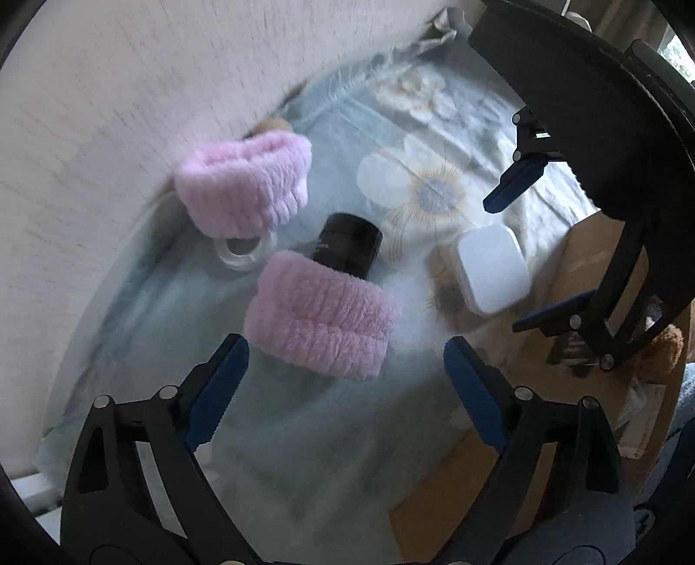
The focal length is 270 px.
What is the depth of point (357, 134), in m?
0.184
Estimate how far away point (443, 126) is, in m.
0.198
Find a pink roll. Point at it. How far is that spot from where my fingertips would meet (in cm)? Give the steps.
Where the fingertips would meet: at (345, 347), depth ≈ 13.1 cm
Pink roll: at (315, 316), depth ≈ 12.1 cm
Forward = object depth − fingertip depth = 12.1 − 13.1 = -1.0 cm
Right of the fingertips ≈ -1.4 cm
Down from the fingertips ≈ -1.7 cm
Distance = √(forward² + right² + down²) = √((-1.0)² + (-1.4)² + (-1.7)²) = 2.4 cm
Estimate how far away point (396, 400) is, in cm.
14.4
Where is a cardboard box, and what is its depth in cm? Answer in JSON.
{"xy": [438, 493], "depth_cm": 11.5}
